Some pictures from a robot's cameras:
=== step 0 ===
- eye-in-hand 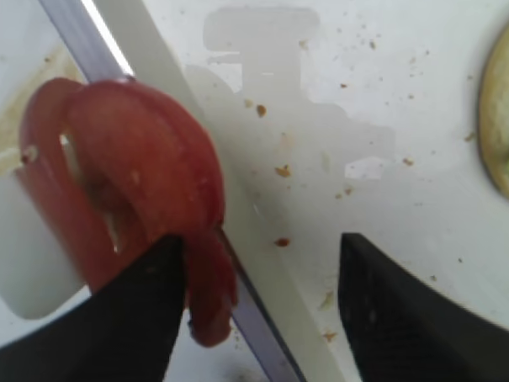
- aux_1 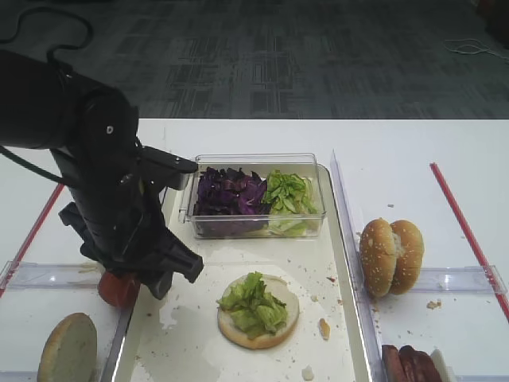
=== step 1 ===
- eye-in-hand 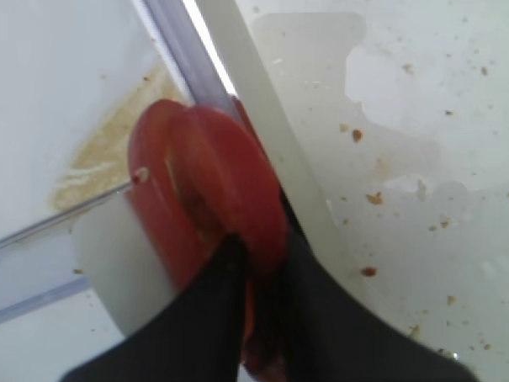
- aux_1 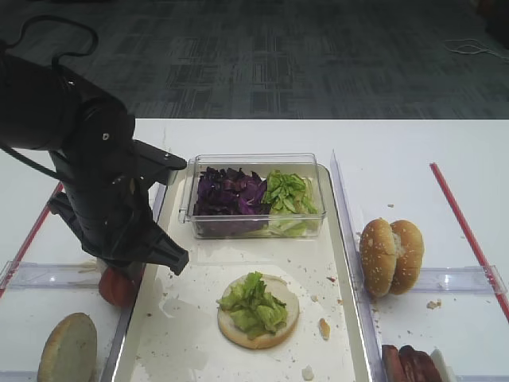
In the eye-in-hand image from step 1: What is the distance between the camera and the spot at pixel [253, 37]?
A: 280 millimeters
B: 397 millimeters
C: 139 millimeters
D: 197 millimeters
C
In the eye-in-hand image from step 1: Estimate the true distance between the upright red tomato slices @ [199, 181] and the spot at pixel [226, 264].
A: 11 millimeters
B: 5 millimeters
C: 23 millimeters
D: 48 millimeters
C
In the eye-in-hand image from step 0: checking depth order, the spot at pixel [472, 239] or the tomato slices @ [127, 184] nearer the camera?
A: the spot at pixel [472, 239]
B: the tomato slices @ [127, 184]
B
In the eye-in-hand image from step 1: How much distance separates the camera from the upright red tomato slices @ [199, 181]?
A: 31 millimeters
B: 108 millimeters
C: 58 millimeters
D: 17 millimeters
B
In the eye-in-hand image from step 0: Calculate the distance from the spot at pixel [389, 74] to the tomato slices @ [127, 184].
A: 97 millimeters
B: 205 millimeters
A
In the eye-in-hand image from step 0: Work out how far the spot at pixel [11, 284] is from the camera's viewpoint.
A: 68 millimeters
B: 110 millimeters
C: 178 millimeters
B
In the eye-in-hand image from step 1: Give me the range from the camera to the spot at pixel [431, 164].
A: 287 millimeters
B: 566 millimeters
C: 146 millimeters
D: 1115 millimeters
C
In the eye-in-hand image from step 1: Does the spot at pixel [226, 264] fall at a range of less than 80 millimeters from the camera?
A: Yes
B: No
B
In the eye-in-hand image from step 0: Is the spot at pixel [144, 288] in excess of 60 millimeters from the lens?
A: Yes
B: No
A
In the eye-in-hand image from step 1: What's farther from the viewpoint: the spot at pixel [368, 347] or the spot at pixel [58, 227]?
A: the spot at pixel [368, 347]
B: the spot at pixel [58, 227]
B
